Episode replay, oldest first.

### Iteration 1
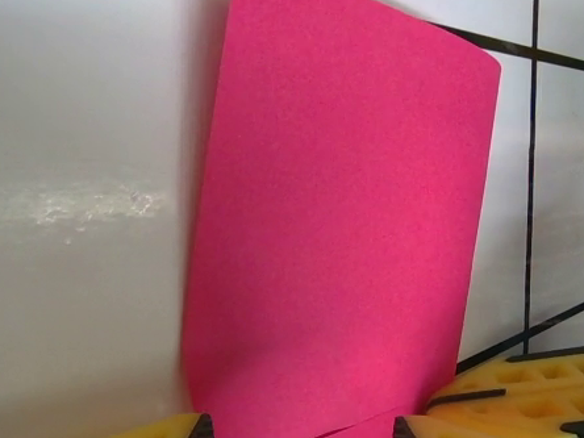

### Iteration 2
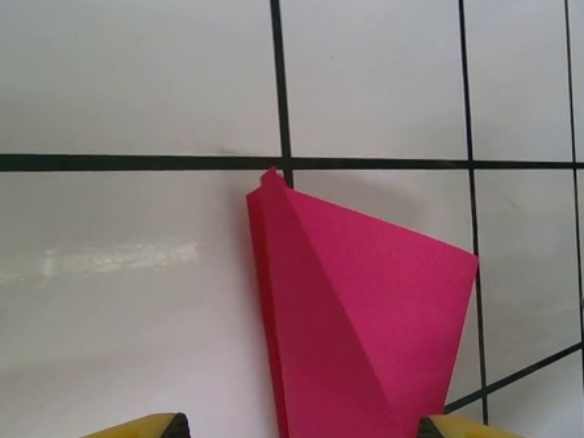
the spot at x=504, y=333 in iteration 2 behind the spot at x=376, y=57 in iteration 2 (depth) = 2 in
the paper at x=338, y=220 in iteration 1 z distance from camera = 5 in
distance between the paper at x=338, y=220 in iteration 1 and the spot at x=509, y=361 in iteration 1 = 3 in
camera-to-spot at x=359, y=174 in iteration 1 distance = 5 in
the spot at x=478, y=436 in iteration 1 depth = 3 in
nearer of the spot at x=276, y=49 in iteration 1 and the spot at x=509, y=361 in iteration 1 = the spot at x=276, y=49 in iteration 1
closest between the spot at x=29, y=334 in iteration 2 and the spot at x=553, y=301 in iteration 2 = the spot at x=29, y=334 in iteration 2
